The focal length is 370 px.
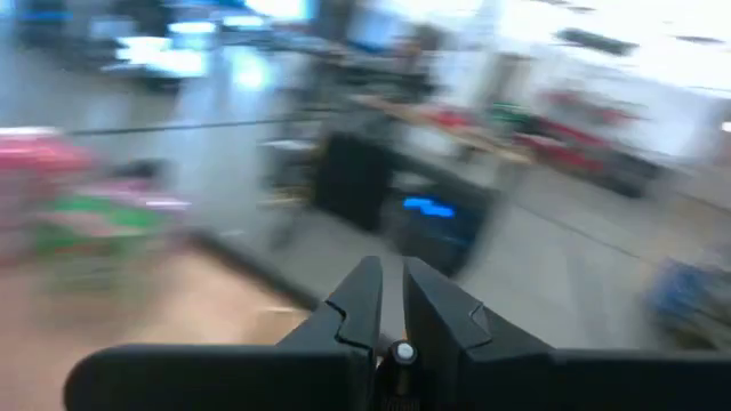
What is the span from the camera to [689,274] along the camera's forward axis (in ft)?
9.168

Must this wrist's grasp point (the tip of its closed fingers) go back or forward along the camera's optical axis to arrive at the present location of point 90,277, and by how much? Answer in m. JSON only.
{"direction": "forward", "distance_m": 0.222}

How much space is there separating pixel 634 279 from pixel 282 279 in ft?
13.190

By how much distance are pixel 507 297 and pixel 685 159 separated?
3.484 m

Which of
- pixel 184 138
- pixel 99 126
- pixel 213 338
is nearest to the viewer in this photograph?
pixel 213 338

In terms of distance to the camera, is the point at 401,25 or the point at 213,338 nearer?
the point at 213,338

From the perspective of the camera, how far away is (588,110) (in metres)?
4.174

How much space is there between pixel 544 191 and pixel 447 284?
4.995 meters

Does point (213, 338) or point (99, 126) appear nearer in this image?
point (213, 338)

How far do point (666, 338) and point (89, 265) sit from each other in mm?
3433

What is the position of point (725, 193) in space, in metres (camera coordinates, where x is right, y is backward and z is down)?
(4.255, -4.309, -0.174)

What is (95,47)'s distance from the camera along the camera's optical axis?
379.2 cm

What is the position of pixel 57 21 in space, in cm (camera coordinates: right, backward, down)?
(-301.4, -364.4, -185.5)

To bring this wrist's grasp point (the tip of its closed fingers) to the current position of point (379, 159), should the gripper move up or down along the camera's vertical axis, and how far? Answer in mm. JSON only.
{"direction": "up", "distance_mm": 345}

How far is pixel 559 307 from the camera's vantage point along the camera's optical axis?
100.66 inches

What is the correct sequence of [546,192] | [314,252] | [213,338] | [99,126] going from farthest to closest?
[546,192]
[99,126]
[314,252]
[213,338]

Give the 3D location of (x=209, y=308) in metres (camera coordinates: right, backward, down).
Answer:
(-0.182, -0.440, 0.120)

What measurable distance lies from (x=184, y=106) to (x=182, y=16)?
34.88 inches

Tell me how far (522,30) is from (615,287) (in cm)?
274.4

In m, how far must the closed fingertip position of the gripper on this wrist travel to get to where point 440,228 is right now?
2.371

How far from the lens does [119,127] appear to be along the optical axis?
2.949 meters

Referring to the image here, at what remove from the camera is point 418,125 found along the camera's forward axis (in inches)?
108.93

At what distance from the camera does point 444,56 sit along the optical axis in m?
3.726

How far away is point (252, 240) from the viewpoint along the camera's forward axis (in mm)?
2132

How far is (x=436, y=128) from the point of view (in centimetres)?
267.4

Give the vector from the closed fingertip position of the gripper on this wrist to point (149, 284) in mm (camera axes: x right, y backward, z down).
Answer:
(-226, -263, 59)

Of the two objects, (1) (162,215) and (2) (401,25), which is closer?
(1) (162,215)
